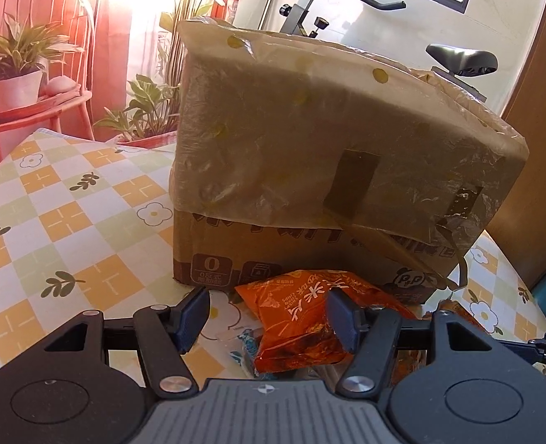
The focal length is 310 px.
If I'm looking through this camera, how far away is the point at (371, 10) (inches)?
42.1 inches
Say which is more distant from the camera: the point at (353, 88) or the point at (359, 148).
the point at (359, 148)
the camera and the point at (494, 311) more than 20 inches apart? (Y/N)
N
